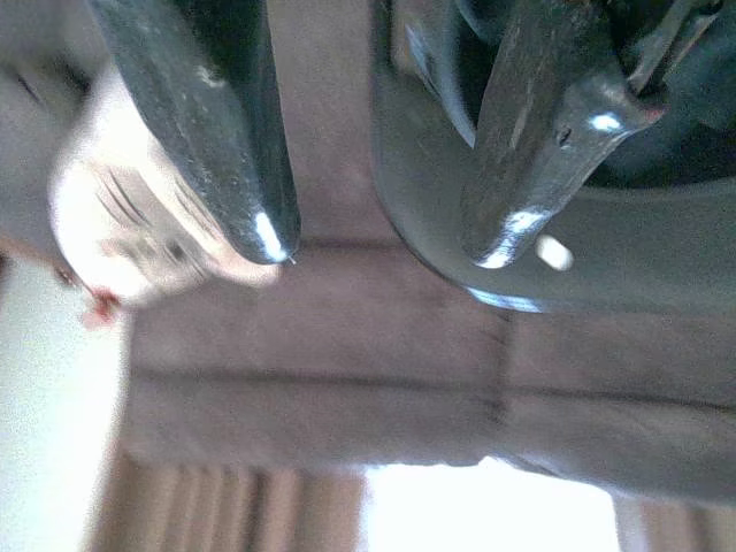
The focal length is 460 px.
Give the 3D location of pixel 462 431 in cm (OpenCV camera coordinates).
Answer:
(20.3, 31.7, 95.2)

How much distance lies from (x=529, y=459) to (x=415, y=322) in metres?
0.378

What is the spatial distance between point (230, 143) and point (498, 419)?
3.270ft

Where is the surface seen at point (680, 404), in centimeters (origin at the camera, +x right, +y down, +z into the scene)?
(63.5, 25.0, 90.7)

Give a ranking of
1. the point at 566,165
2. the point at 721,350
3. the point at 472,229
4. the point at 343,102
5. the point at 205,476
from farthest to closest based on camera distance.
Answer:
1. the point at 205,476
2. the point at 721,350
3. the point at 343,102
4. the point at 472,229
5. the point at 566,165

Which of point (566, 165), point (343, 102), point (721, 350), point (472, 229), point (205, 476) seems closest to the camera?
point (566, 165)

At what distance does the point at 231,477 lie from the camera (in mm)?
1194

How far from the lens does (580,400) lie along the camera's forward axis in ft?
3.040

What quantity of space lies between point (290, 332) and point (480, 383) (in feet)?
1.352

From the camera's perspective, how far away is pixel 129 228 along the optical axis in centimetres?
66.7

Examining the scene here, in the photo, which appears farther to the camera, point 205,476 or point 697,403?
point 205,476

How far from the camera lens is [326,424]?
0.957m

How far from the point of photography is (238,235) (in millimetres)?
85

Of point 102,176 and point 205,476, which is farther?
point 205,476

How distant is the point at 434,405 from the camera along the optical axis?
95.4cm

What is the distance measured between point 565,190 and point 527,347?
935 mm

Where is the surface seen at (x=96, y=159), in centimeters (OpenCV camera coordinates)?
(-35.7, -16.1, 59.9)

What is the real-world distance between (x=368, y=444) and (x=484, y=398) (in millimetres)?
264

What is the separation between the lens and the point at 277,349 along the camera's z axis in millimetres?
955

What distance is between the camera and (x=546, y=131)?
6.3cm

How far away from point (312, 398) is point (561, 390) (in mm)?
519

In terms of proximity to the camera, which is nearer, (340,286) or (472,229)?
(472,229)

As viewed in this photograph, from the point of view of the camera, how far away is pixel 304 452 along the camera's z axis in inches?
37.88
